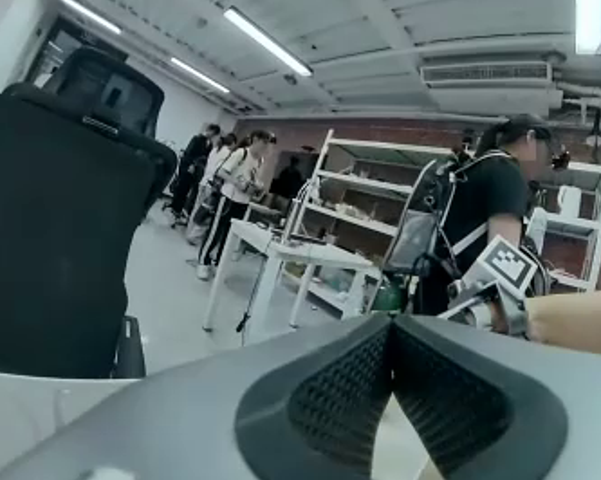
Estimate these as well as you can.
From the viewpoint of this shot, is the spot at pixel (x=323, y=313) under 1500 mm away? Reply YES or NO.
NO.
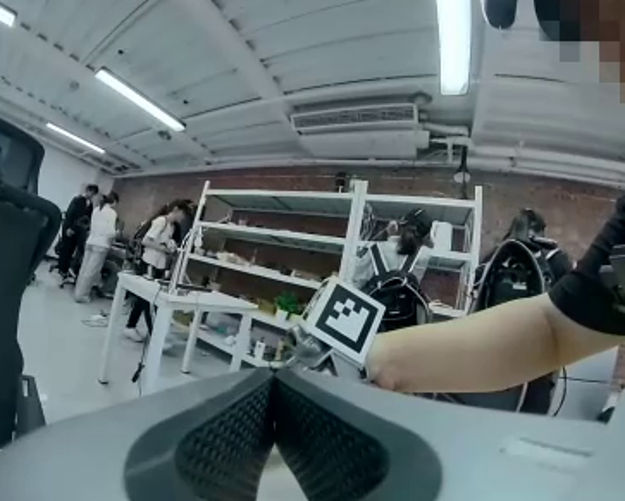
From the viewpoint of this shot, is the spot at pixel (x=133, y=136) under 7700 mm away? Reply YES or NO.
YES.
